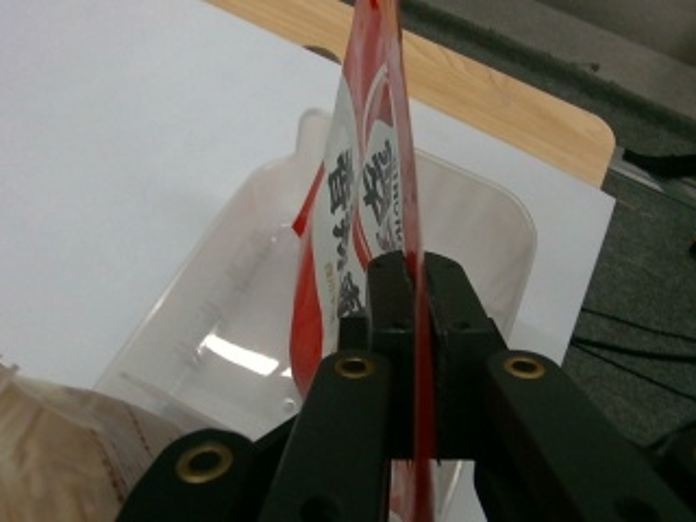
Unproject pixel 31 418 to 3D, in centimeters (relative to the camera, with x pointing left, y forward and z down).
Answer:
(7.1, 10.9, 3.6)

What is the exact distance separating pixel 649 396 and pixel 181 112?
98.7cm

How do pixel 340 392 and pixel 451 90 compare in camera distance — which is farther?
pixel 451 90

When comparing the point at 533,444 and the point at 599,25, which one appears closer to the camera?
the point at 533,444

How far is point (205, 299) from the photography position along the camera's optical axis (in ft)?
0.88

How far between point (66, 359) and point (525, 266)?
240mm

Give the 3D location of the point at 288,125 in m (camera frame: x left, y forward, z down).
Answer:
(0.042, 0.334, -0.096)

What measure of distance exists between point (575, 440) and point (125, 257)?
28.1 cm

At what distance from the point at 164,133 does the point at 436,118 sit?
7.52 inches

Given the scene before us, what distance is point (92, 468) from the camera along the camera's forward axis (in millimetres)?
109

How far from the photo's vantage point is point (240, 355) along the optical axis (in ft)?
0.86

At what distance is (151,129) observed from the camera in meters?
0.33

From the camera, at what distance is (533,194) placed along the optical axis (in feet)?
1.06

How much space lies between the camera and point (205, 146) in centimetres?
32.2

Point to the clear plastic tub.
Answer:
[235,316]

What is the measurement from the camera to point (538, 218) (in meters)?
0.31

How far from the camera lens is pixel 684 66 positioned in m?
1.28

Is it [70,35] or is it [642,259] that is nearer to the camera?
[70,35]
